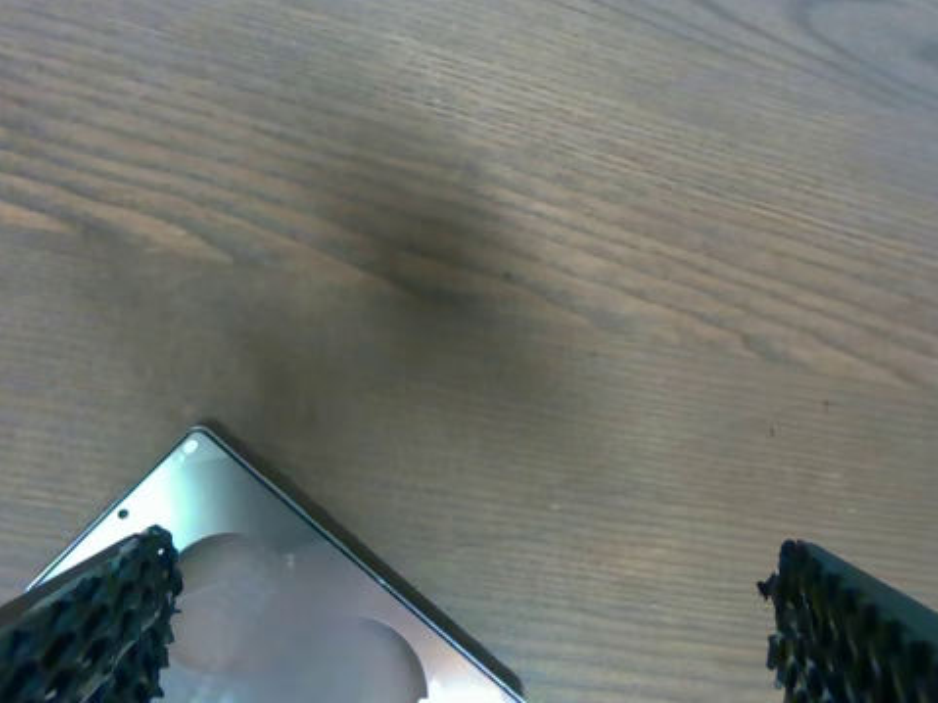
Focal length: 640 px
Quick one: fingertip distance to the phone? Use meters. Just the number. 0.160
